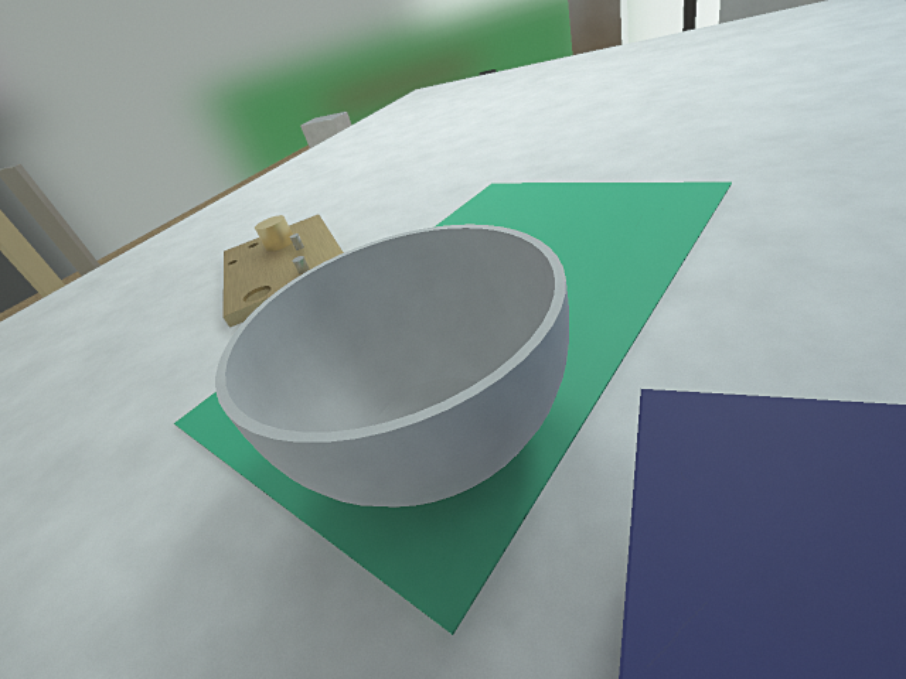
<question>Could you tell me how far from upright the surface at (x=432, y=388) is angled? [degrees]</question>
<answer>89</answer>
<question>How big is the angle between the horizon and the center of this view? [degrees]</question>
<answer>35</answer>
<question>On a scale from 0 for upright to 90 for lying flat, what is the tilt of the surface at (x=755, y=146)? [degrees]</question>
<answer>90</answer>
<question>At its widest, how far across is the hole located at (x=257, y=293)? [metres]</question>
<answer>0.03</answer>
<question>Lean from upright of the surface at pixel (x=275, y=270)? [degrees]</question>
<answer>90</answer>
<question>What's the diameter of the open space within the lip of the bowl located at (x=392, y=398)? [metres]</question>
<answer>0.17</answer>
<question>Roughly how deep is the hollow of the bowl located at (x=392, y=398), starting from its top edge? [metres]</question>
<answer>0.09</answer>
